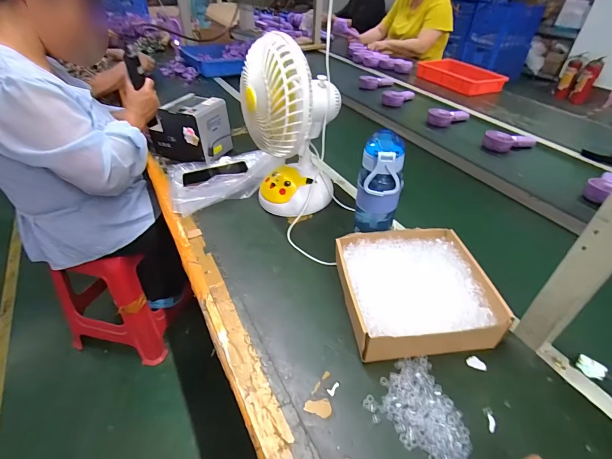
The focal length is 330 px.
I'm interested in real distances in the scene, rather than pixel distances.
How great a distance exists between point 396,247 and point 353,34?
6.078 ft

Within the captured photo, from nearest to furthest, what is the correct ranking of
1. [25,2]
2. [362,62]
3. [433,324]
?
[433,324]
[25,2]
[362,62]

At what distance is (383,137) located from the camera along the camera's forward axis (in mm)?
536

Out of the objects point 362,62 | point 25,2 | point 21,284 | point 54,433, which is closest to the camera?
point 25,2

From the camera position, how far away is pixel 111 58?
136.4 centimetres

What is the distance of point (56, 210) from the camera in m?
0.858

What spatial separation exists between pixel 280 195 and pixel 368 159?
23.6 cm

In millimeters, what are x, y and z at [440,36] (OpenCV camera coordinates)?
(746, -1070, 1852)

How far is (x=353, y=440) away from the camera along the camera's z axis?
1.314 feet

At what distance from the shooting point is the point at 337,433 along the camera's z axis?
0.407 meters

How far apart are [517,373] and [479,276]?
5.57 inches

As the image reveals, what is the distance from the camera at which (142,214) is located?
93.9 cm

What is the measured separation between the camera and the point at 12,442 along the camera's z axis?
966 mm

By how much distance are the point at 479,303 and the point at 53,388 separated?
1.287 meters

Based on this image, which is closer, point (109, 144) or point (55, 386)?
point (109, 144)

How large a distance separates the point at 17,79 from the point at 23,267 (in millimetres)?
1108

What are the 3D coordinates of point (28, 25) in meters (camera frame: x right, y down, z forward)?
(-0.618, -0.454, 0.746)

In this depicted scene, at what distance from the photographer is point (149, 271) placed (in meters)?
1.085

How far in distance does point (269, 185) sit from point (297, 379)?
0.413m

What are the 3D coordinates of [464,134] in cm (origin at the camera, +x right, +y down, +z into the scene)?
(54.2, -32.4, 114.3)

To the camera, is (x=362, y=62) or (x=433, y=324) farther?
(x=362, y=62)

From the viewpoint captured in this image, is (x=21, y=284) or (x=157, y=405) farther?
(x=21, y=284)

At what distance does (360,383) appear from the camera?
1.482 feet
